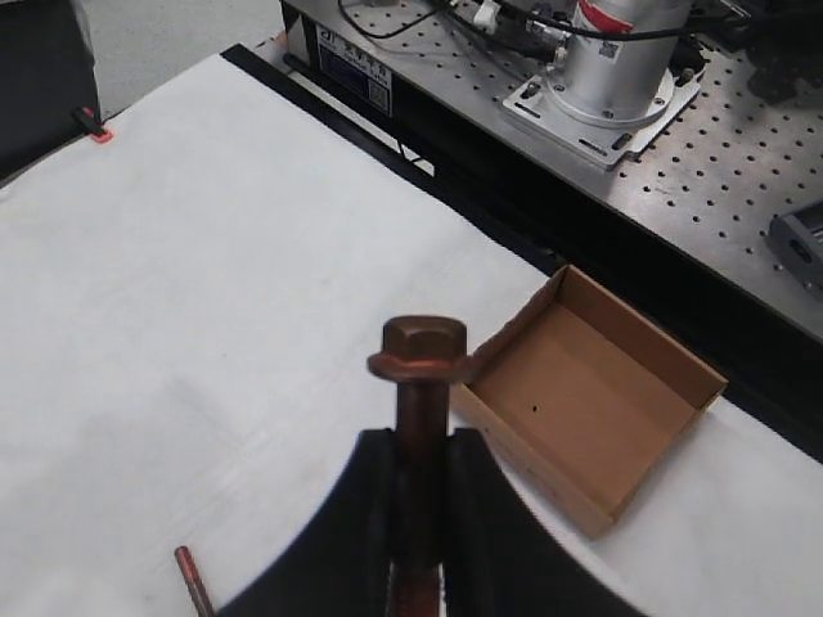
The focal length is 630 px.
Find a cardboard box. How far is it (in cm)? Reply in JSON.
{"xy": [581, 392], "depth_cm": 51.5}
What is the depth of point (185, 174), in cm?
63.5
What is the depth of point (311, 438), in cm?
49.6
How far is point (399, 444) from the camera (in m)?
0.11
